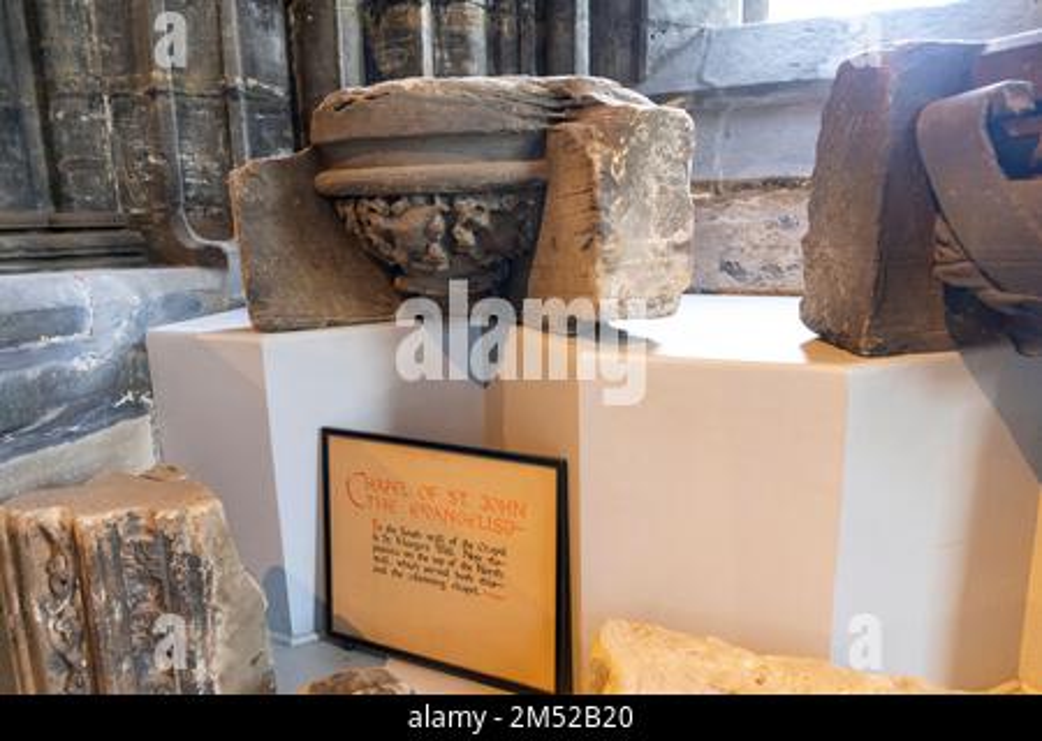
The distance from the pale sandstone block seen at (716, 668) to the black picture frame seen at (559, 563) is 20.7 centimeters.
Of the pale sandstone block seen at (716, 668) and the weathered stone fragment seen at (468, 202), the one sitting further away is the weathered stone fragment.
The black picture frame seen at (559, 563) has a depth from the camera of 90.1 centimeters.
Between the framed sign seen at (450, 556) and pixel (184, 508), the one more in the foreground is pixel (184, 508).
